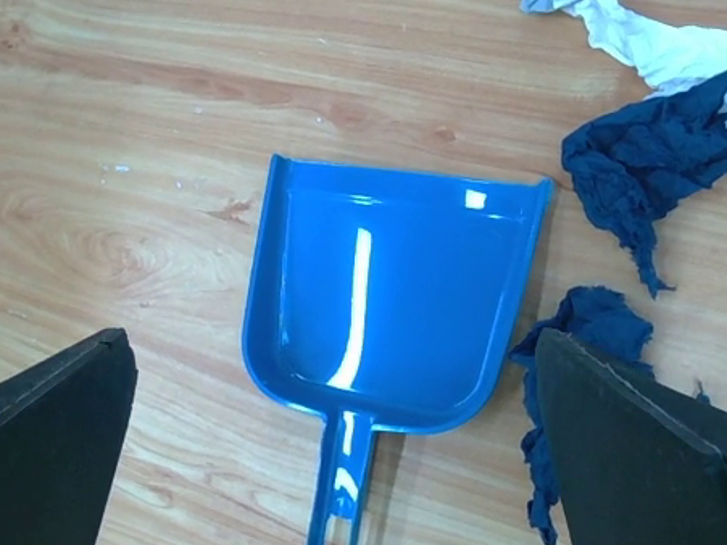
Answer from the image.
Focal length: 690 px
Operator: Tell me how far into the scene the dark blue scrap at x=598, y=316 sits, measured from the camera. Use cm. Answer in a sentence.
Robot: The dark blue scrap at x=598, y=316 sits 27.5cm from the camera.
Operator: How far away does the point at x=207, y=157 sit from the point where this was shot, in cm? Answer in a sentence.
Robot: In camera coordinates, the point at x=207, y=157 has a depth of 35.5cm.
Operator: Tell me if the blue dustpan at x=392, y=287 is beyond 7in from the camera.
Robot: yes
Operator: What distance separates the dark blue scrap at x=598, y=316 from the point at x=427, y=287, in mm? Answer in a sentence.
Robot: The 3D distance between the dark blue scrap at x=598, y=316 and the point at x=427, y=287 comes to 74mm.
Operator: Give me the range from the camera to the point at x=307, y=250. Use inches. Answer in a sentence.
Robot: The point at x=307, y=250 sits 13.0in from the camera.
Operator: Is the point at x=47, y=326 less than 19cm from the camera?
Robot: no
